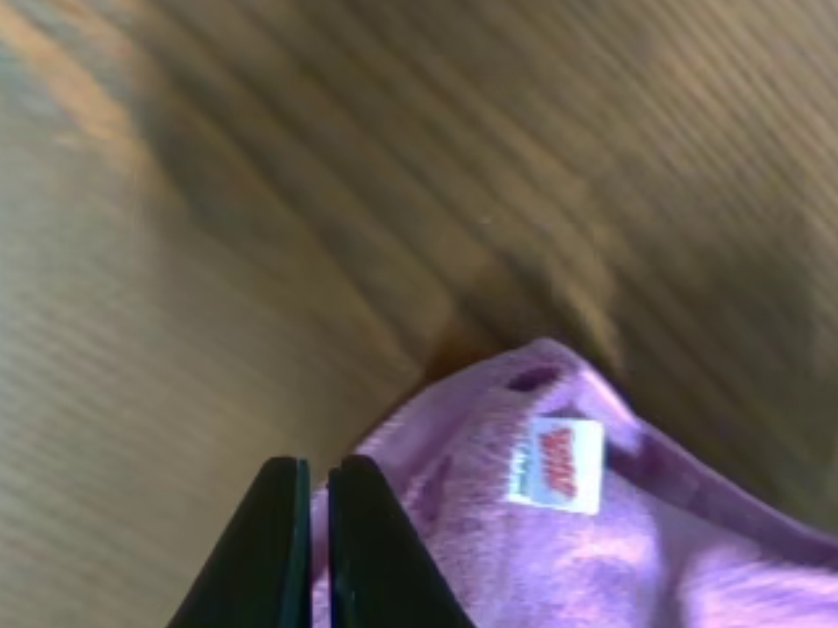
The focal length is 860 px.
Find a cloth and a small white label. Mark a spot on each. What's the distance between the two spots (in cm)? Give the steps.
Cloth: at (686, 576), depth ≈ 19.9 cm
Small white label: at (558, 455), depth ≈ 18.3 cm
Gap in the image plane ≈ 4.9 cm
Depth gap = 19.9 - 18.3 = 1.6 cm
Straight-line distance = sqrt(gap in the image plane^2 + depth gap^2) = sqrt(4.9^2 + 1.6^2) = 5.2 cm
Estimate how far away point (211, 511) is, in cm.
21.2
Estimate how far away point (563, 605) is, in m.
0.185
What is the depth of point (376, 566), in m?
0.067
